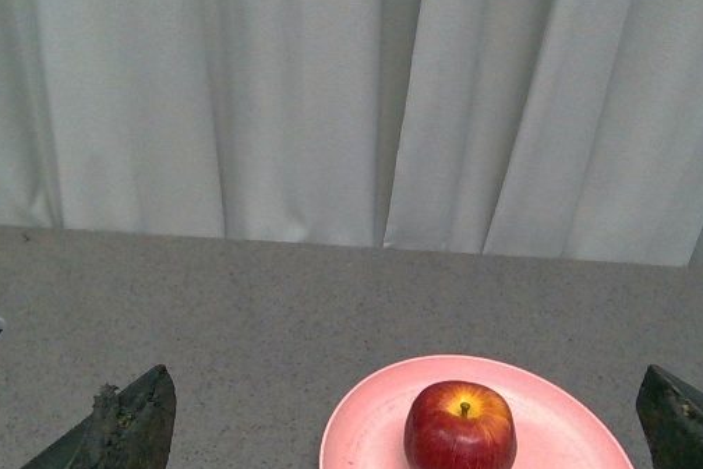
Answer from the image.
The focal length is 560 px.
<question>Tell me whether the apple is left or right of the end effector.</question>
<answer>Right.</answer>
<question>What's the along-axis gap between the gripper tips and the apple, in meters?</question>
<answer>Approx. 0.177 m.</answer>
